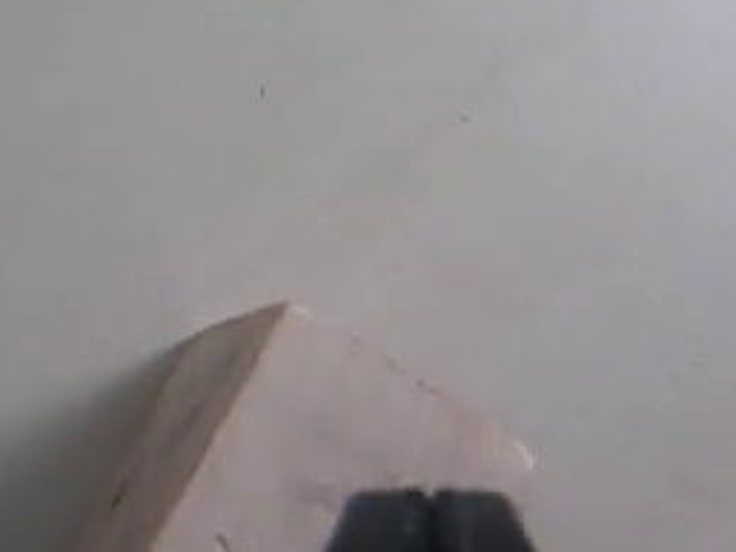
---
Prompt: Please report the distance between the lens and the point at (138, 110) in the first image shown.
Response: It's roughly 21 centimetres from the lens.

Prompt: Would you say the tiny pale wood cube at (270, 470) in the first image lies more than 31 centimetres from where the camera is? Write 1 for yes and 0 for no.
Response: 0

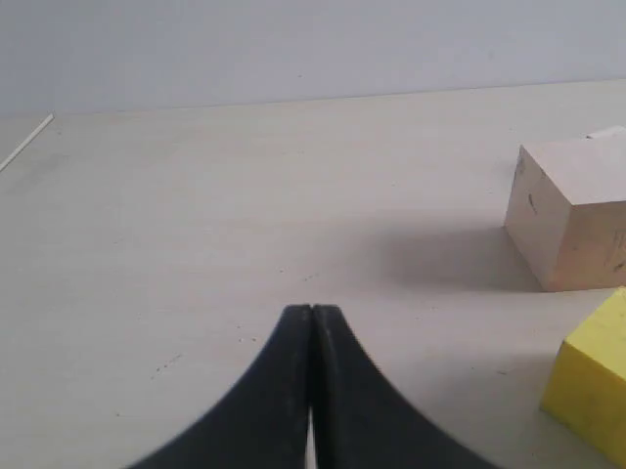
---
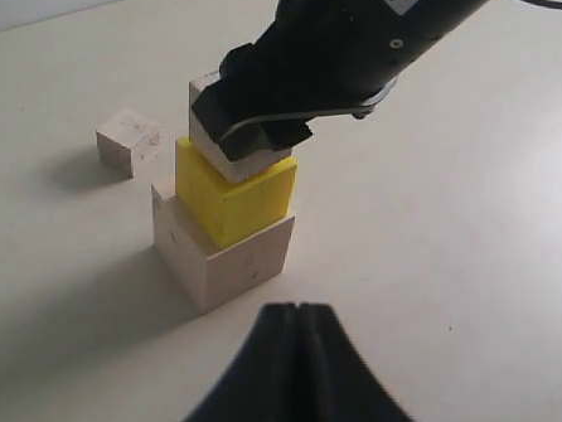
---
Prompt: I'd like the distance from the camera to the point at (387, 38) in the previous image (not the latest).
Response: The point at (387, 38) in the previous image (not the latest) sits about 62 centimetres away.

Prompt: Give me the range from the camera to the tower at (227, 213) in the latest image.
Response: Close to 41 centimetres.

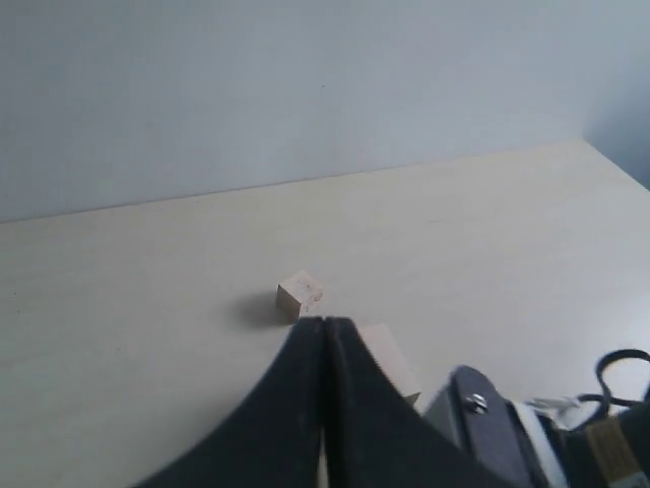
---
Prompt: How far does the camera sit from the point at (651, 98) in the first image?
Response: 25 centimetres.

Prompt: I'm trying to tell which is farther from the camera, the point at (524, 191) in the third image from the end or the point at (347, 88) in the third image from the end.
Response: The point at (347, 88) in the third image from the end sits farther back.

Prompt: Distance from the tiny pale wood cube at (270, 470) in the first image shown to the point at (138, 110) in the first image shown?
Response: Approximately 7 centimetres.

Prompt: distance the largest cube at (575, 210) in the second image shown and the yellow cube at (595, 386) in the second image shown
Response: About 11 centimetres, straight-line.

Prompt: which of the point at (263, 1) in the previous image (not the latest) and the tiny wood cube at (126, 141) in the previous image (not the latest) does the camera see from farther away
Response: The point at (263, 1) in the previous image (not the latest) is deeper.

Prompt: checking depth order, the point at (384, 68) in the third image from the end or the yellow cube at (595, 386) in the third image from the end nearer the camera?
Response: It looks like the yellow cube at (595, 386) in the third image from the end is nearer.

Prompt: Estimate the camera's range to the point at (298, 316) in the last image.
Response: Depth: 59 centimetres.

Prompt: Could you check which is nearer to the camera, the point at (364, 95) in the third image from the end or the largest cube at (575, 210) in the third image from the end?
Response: The largest cube at (575, 210) in the third image from the end is in front.

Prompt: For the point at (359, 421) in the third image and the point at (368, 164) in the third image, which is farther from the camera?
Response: It would be the point at (368, 164) in the third image.

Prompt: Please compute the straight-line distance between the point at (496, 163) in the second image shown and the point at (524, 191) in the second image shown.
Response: About 14 centimetres, straight-line.

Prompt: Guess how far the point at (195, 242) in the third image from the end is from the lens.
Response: It's roughly 43 centimetres from the lens.

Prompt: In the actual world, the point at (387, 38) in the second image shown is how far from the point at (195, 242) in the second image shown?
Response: I'd say 38 centimetres.

